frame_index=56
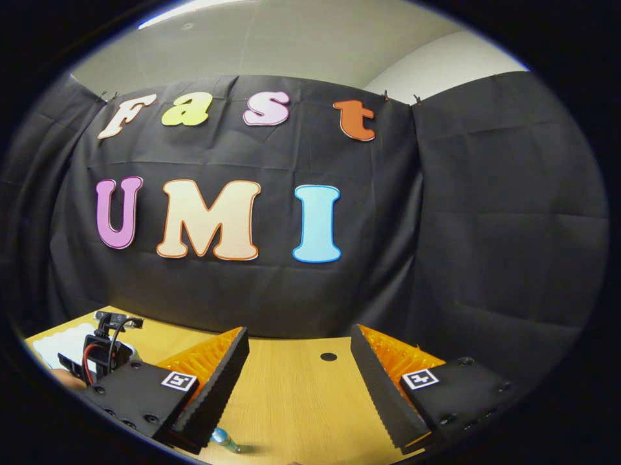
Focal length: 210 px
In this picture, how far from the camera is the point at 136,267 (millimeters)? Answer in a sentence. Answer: The camera is separated from the point at 136,267 by 561 millimetres.
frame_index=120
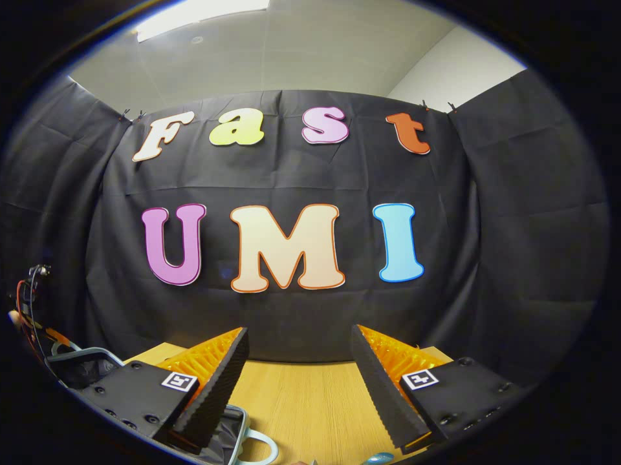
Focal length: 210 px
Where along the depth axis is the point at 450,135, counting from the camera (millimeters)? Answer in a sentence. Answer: From the look of it, the point at 450,135 is 811 millimetres from the camera.
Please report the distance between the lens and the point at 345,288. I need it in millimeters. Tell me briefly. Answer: The point at 345,288 is at a depth of 648 millimetres.
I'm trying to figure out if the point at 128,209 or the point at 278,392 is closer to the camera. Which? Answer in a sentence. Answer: In the comparison between the point at 128,209 and the point at 278,392, the closer to the camera is the point at 278,392.
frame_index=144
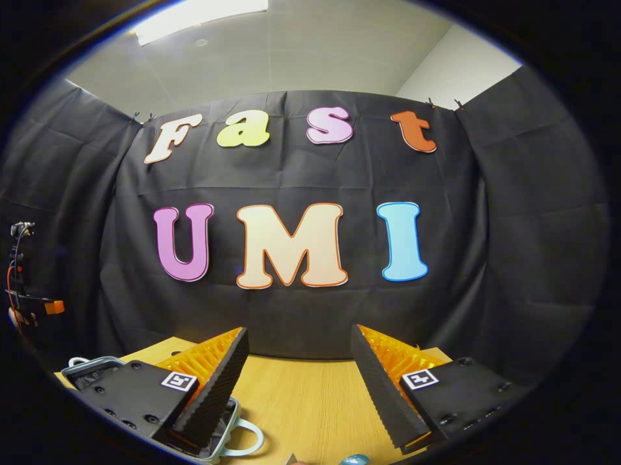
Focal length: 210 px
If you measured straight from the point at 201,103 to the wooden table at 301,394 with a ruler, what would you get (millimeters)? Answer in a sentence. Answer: In the real scene, the point at 201,103 and the wooden table at 301,394 are separated by 1498 millimetres, point to point.
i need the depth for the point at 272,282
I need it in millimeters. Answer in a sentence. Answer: From the lens, the point at 272,282 is about 653 millimetres away.
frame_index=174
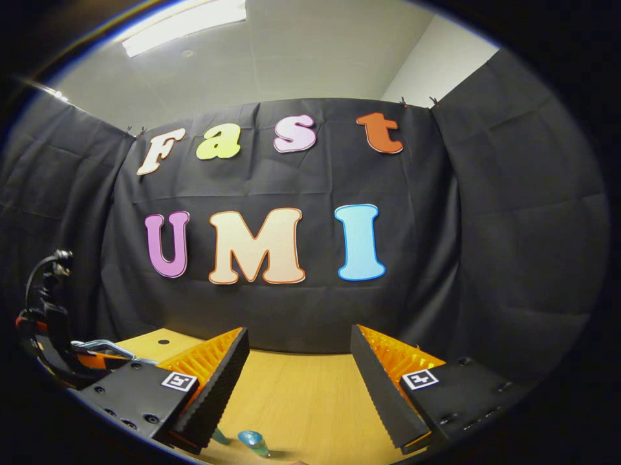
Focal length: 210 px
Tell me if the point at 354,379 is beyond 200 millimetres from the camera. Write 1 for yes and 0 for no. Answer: 1
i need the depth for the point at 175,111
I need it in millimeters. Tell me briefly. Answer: The point at 175,111 sits 1816 millimetres from the camera.
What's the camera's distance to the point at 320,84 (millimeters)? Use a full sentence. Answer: The distance between the camera and the point at 320,84 comes out to 1775 millimetres.
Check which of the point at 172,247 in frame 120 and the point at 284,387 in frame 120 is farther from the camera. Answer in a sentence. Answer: Depth comparison of the point at 172,247 in frame 120 and the point at 284,387 in frame 120: the farther is the point at 172,247 in frame 120.
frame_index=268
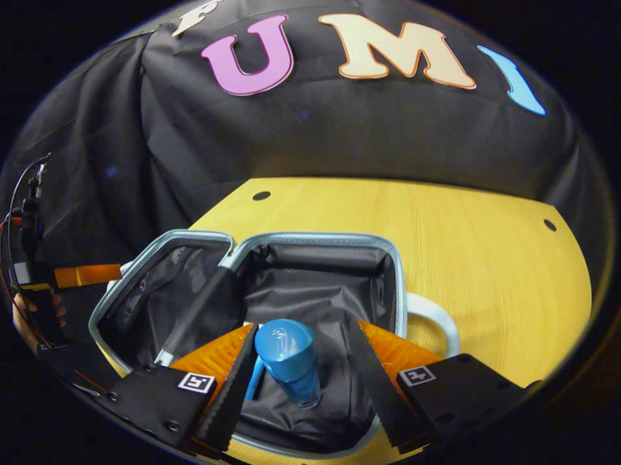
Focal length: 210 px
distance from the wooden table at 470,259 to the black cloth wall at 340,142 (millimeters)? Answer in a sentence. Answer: The direct distance between the wooden table at 470,259 and the black cloth wall at 340,142 works out to 452 millimetres.
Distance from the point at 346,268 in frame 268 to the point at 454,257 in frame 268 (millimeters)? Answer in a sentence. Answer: The vector from the point at 454,257 in frame 268 to the point at 346,268 in frame 268 has a length of 211 millimetres.
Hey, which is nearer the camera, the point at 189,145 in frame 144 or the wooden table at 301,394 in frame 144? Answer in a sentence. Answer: Of the point at 189,145 in frame 144 and the wooden table at 301,394 in frame 144, the one in front from the camera's view is the wooden table at 301,394 in frame 144.
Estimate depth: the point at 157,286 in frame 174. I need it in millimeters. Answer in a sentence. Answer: Looking through the camera, the point at 157,286 in frame 174 is about 724 millimetres away.
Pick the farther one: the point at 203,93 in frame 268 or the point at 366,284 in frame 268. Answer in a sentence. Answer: Between the point at 203,93 in frame 268 and the point at 366,284 in frame 268, the more distant from the lens is the point at 203,93 in frame 268.
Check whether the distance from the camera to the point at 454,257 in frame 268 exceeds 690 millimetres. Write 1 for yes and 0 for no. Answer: 0
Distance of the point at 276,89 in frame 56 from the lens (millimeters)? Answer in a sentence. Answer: The z-distance from the camera to the point at 276,89 in frame 56 is 755 millimetres.
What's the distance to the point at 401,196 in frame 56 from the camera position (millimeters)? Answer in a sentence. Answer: The z-distance from the camera to the point at 401,196 in frame 56 is 848 millimetres.
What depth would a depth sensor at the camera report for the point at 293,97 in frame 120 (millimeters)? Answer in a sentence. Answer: The estimated depth of the point at 293,97 in frame 120 from the camera is 793 millimetres.
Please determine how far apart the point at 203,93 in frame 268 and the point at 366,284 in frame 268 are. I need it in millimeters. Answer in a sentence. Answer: The point at 203,93 in frame 268 and the point at 366,284 in frame 268 are 756 millimetres apart.
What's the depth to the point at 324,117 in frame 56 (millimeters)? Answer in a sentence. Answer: From where the picture was taken, the point at 324,117 in frame 56 is about 794 millimetres away.
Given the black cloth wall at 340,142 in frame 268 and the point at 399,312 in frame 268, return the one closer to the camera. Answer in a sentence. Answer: Out of the black cloth wall at 340,142 in frame 268 and the point at 399,312 in frame 268, closest to the camera is the point at 399,312 in frame 268.
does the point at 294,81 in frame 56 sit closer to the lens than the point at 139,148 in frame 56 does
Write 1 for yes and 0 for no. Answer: 0
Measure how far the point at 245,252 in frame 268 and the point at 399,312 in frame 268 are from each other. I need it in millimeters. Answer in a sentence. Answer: The point at 399,312 in frame 268 lies at a distance from the point at 245,252 in frame 268 of about 231 millimetres.
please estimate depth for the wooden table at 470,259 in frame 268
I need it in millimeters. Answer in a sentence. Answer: The z-distance from the camera to the wooden table at 470,259 in frame 268 is 298 millimetres.
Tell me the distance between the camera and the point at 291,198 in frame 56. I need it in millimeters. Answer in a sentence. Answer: The depth of the point at 291,198 in frame 56 is 737 millimetres.
